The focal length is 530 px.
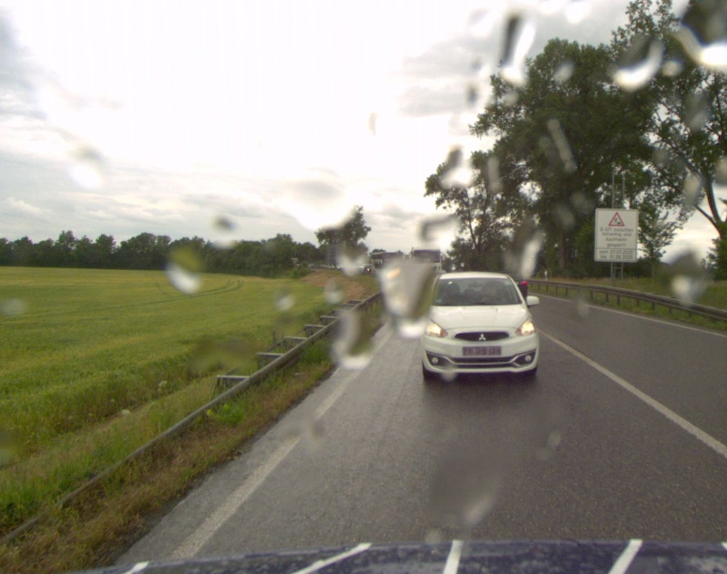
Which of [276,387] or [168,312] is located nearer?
[276,387]

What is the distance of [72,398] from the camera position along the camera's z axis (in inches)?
375

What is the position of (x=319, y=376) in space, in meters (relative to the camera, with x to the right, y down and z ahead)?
(-0.56, 1.35, 8.25)

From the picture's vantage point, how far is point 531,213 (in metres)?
58.1

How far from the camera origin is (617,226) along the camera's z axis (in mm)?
23280

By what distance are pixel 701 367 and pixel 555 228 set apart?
187ft

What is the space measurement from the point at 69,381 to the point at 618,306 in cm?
1719

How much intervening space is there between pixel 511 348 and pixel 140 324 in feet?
70.9

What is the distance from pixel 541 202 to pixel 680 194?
15373mm

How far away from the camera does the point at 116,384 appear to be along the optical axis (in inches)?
418

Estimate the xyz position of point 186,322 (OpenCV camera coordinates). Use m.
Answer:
(-7.92, 1.62, 26.96)

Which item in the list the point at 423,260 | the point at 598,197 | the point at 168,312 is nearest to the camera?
the point at 168,312

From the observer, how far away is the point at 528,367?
6.96 metres

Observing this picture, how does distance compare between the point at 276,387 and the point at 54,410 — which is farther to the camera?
the point at 54,410

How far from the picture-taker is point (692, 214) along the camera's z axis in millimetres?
50174

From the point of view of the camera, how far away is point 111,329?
23.2 m

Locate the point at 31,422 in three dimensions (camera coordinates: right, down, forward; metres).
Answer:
(-4.67, 1.97, 8.81)

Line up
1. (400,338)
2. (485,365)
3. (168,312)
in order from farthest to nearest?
(168,312), (400,338), (485,365)

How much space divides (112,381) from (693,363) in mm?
10297

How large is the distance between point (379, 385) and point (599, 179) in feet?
202

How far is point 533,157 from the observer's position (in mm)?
53357

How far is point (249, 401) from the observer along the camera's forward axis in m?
6.12

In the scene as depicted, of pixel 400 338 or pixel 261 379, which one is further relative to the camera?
pixel 400 338
